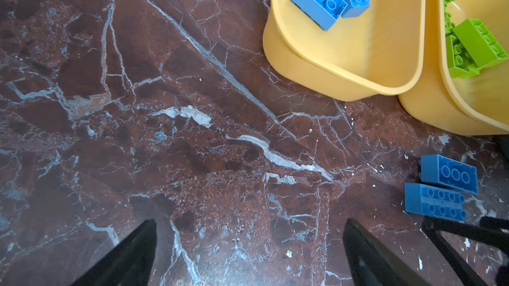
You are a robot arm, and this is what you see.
Q1. Which way is the blue lego at column 318, row 1 from the fingertips, left or right, and how far? Use inches. Format: JSON Count right as positive.
A1. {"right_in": 3.4}

Q2. how much further forward from the gripper tips to the blue studded plastic brick at column 433, row 201
Use inches. Format: JSON
A2. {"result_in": 3.8}

Q3. How much distance separates the camera from the lime green lego at column 471, row 32? Use inches. Format: JSON
A3. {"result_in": 10.4}

Q4. I need the approach-axis distance from the fingertips to the blue lego at column 318, row 1. Use inches. Format: JSON
A4. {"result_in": 8.0}

Q5. vertical offset, wrist-cam image, gripper line to the lime green lego at column 471, row 32
Use inches. Format: JSON Use signs: + is down.
A5. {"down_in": -2.7}

Q6. Is the lime green lego at column 471, row 32 left or right of the gripper, and by how much? Use inches. Format: JSON Use signs: + is right.
A6. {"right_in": 12.0}

